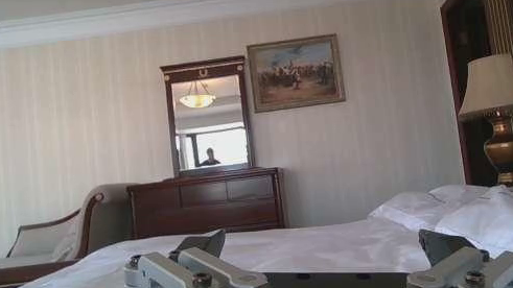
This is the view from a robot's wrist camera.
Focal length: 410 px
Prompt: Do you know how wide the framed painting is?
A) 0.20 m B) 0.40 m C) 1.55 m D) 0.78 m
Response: D) 0.78 m

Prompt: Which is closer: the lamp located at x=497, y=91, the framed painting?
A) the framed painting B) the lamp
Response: B) the lamp

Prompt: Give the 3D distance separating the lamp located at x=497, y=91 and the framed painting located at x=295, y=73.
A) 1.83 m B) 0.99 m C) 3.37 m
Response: A) 1.83 m

